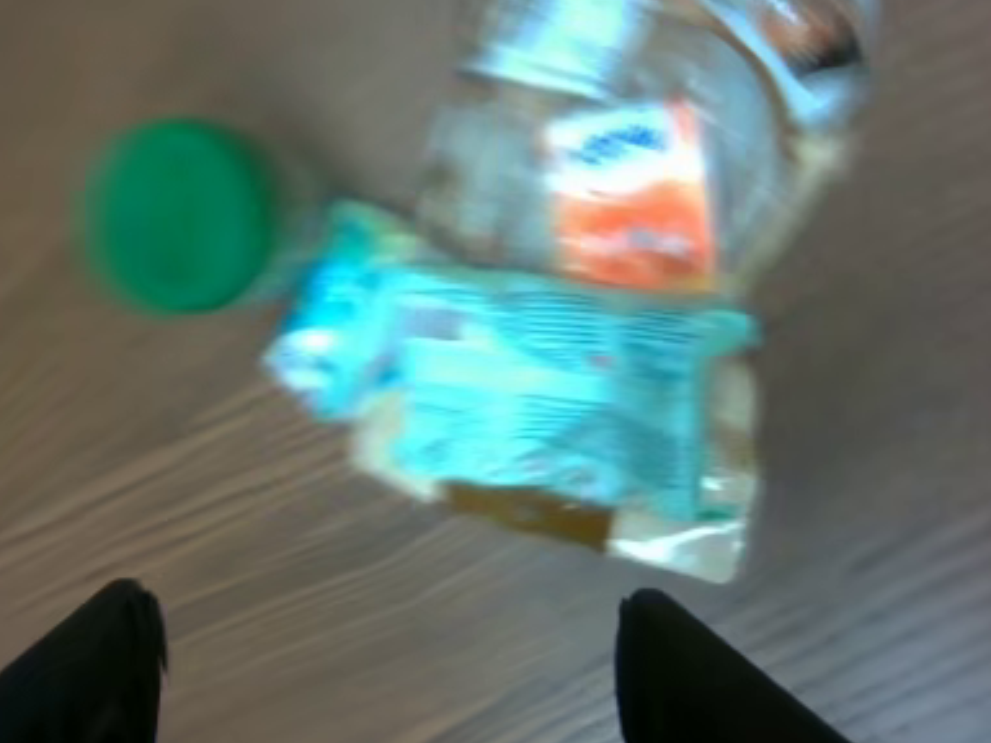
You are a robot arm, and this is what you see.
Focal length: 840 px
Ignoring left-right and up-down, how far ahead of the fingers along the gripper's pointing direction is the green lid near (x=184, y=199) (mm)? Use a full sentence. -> To be level with the green lid near (x=184, y=199), the gripper must still advance 188 mm.
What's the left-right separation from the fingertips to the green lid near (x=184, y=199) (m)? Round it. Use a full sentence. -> The left/right gap between the gripper fingers and the green lid near (x=184, y=199) measures 0.07 m to the left.
